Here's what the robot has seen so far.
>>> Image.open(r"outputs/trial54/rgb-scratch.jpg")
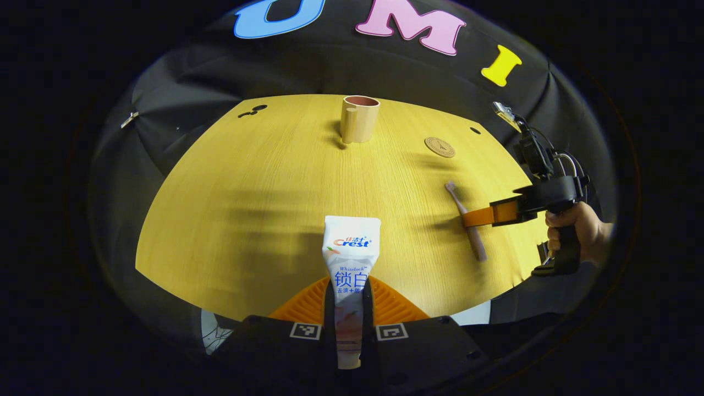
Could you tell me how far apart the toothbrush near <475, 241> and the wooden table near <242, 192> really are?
Straight line: 41.6 cm.

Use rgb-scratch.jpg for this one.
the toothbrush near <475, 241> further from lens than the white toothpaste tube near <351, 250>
yes

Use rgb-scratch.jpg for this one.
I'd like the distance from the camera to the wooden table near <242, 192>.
I'd estimate 25.8 cm.

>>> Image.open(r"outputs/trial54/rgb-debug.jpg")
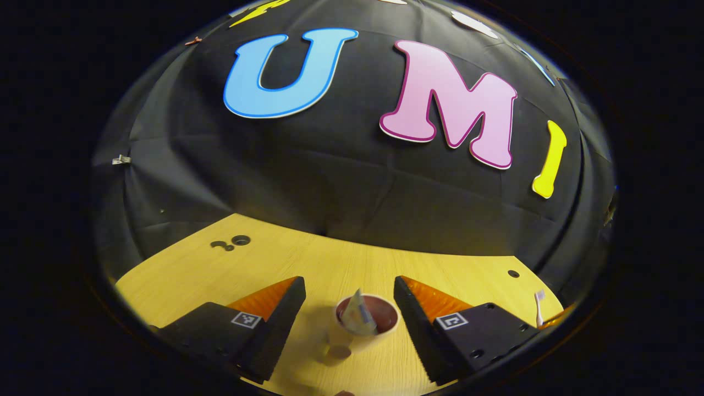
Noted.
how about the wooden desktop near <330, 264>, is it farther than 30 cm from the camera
yes

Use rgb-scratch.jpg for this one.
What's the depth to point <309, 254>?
I'd estimate 21.7 cm.

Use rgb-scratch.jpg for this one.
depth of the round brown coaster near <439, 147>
Approximately 40.0 cm.

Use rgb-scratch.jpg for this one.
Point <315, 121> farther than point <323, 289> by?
Depth difference is 28.8 cm.

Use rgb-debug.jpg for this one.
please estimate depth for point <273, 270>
Somewhere near 29.9 cm.

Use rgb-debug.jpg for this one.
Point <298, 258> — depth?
Around 35.9 cm.

